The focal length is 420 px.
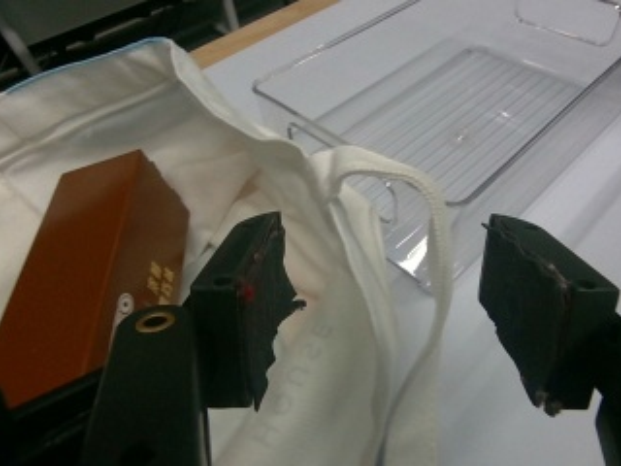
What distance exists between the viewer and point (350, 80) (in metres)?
0.390

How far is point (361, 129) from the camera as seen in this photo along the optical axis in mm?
343

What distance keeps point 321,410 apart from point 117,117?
0.197 metres

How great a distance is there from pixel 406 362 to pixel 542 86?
0.278 meters

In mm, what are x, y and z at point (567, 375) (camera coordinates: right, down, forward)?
(46, 25, 71)

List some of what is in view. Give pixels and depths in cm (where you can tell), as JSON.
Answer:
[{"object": "clear tray", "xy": [476, 107]}, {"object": "white bag", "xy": [323, 350], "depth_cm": 17.4}]

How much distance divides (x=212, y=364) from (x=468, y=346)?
177 millimetres

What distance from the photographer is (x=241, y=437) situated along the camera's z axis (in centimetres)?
16.5

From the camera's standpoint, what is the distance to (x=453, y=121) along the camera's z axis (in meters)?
0.332

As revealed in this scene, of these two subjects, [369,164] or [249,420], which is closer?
[369,164]

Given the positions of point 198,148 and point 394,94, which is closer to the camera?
point 198,148

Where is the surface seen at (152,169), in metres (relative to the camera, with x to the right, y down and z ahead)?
(-0.086, -0.035, 0.240)

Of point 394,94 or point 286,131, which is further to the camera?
point 394,94

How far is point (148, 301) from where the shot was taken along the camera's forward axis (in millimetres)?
203

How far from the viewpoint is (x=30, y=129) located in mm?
244

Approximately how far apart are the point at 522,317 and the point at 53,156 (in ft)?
0.891

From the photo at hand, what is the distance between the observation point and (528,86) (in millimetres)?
349

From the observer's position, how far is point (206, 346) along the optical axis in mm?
75
